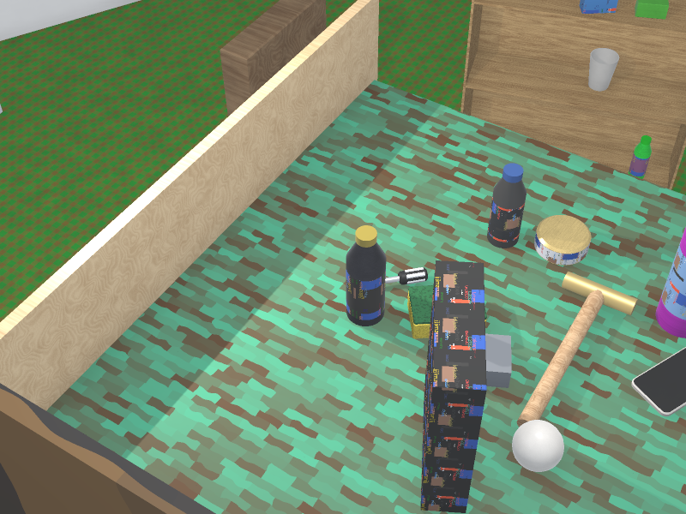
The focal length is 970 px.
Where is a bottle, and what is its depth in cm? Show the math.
Location: (507, 208)
Endpoints: (491, 203), (523, 208)
Size in pixels = sqrt((523 - 491)^2 + (208 - 203)^2) = 32 px
Actual size ≈ 5.0 cm
Distance from the camera = focal length * actual size / size in pixels = 970 * 5.0 / 32 = 151.6 cm
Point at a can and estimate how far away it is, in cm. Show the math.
Location: (562, 240)
Endpoints: (536, 233), (588, 246)
Size in pixels = sqrt((588 - 536)^2 + (246 - 233)^2) = 54 px
Actual size ≈ 8.2 cm
Distance from the camera = focal length * actual size / size in pixels = 970 * 8.2 / 54 = 147.3 cm
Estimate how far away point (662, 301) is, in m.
1.423
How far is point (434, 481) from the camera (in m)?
1.188
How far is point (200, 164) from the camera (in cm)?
144.3
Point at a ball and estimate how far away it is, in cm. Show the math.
Location: (538, 445)
Endpoints: (512, 445), (563, 445)
Size in pixels = 563 - 512 = 51 px
Actual size ≈ 6.5 cm
Distance from the camera = focal length * actual size / size in pixels = 970 * 6.5 / 51 = 123.6 cm
